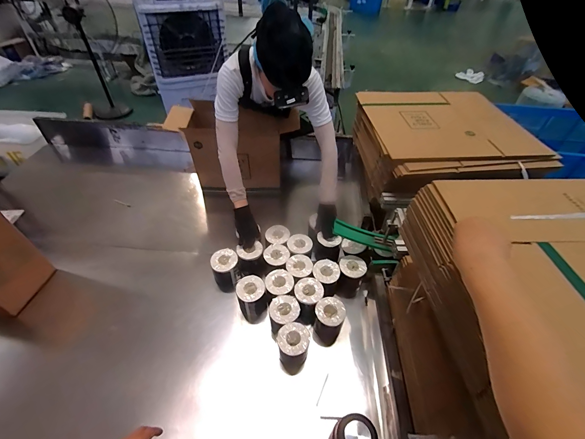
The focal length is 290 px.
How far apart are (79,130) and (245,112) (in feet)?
3.417

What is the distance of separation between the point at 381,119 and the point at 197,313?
0.975m

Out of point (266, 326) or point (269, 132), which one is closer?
point (266, 326)

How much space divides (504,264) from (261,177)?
1128 mm

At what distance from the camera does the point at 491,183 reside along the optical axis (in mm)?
608

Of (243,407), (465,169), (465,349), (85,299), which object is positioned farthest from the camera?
(85,299)

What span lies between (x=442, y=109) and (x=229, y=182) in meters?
0.882

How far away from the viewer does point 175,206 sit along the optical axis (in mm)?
1378

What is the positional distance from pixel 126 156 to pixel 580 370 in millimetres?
2013

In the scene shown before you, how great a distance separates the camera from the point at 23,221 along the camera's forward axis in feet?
4.291

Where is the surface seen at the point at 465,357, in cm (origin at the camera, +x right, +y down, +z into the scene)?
(32.6, 25.8, 54.4)

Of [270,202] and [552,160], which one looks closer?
[552,160]

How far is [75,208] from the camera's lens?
1.365 meters

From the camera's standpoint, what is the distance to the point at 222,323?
3.251 ft

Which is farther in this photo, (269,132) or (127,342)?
(269,132)

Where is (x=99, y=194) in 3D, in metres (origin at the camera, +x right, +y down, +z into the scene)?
(-0.945, -0.124, 1.421)

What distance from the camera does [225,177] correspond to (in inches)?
40.89

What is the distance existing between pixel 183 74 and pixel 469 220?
9.015 ft

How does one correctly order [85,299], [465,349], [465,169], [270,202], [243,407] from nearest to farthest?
[465,349]
[243,407]
[465,169]
[85,299]
[270,202]

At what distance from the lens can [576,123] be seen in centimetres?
151.9

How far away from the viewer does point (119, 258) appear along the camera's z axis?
4.100 feet

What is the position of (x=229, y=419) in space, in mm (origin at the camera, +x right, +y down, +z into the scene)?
(-181, 571, 829)

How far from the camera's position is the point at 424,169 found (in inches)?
36.42
